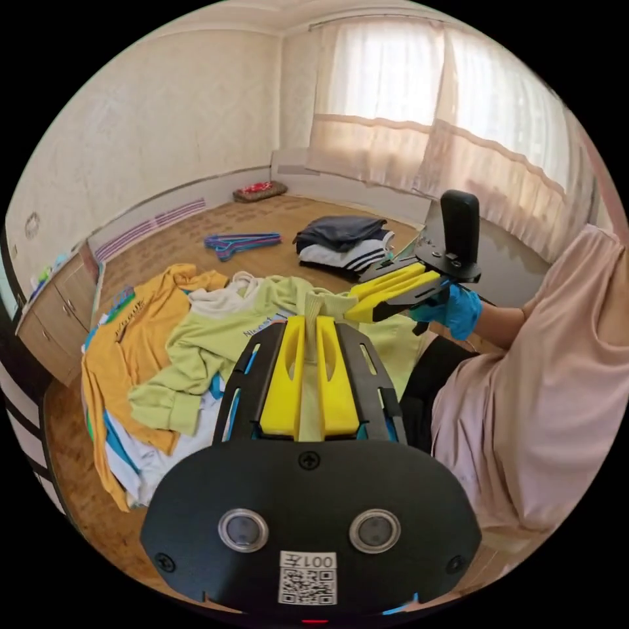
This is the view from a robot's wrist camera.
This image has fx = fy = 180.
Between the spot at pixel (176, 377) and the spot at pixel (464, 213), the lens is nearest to the spot at pixel (464, 213).
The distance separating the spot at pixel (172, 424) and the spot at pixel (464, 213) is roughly 65.4 cm.
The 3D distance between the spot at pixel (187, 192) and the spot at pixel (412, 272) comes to 244.0 cm.
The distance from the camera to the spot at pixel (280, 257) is 91.2 cm.
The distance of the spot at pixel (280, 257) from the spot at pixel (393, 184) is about 140.0 cm.
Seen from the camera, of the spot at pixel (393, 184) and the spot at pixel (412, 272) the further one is the spot at pixel (393, 184).
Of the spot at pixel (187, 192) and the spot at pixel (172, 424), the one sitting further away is the spot at pixel (187, 192).
